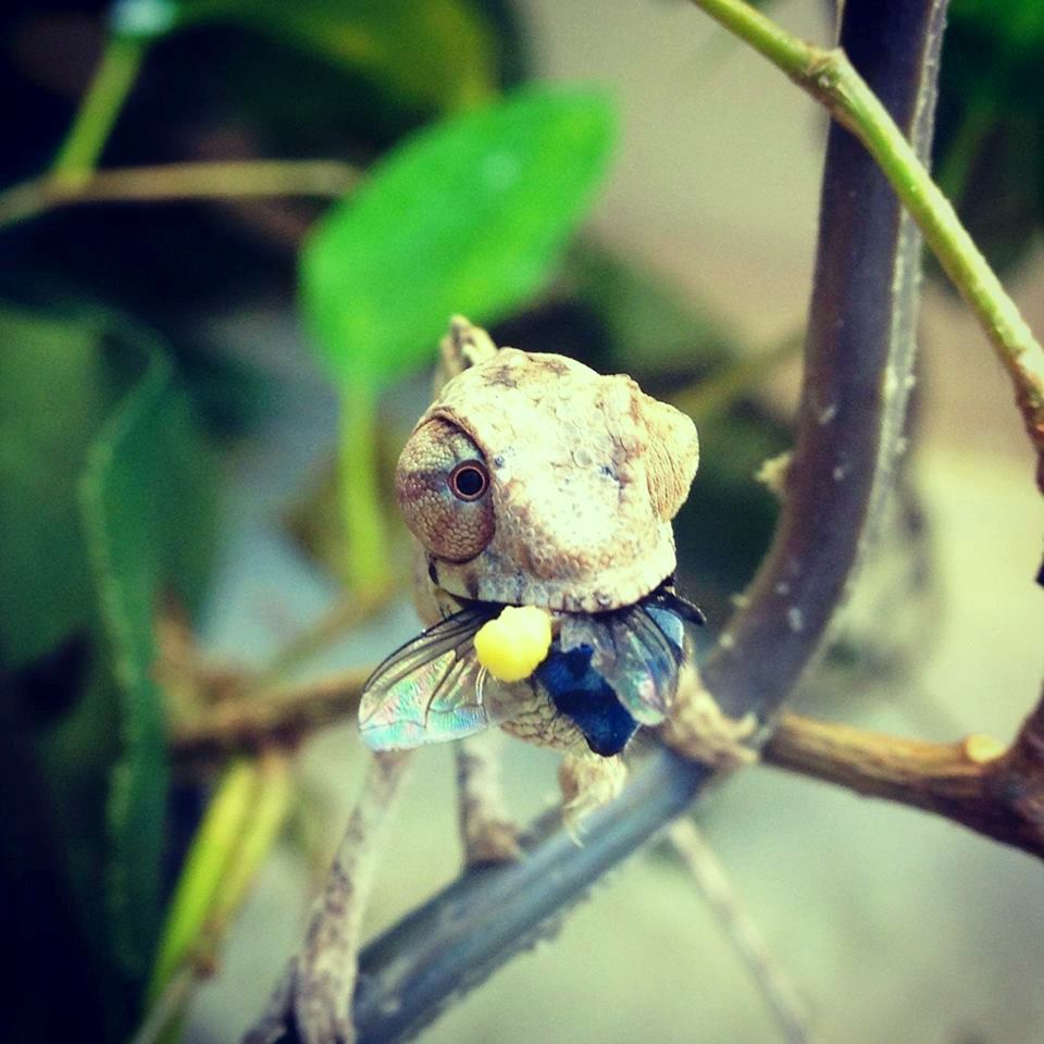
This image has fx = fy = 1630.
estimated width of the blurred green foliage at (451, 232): 0.8 in
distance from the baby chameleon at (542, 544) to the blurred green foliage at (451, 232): 3.6 in
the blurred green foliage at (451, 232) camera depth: 6.3 in
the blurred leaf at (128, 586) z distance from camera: 5.7 in
